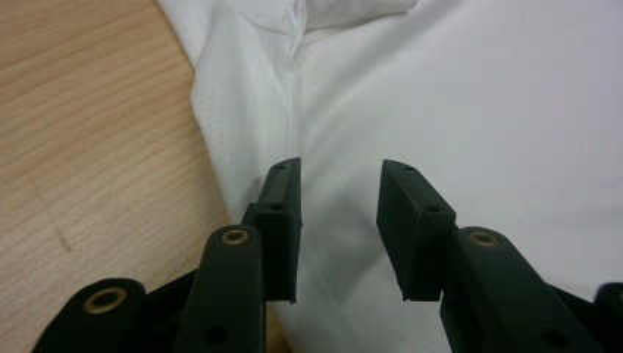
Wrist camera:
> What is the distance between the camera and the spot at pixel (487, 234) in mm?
70 mm
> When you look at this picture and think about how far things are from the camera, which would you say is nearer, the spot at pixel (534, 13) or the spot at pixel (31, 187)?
the spot at pixel (31, 187)
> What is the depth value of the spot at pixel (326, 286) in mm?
91 mm
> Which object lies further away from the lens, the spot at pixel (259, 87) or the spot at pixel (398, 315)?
the spot at pixel (259, 87)
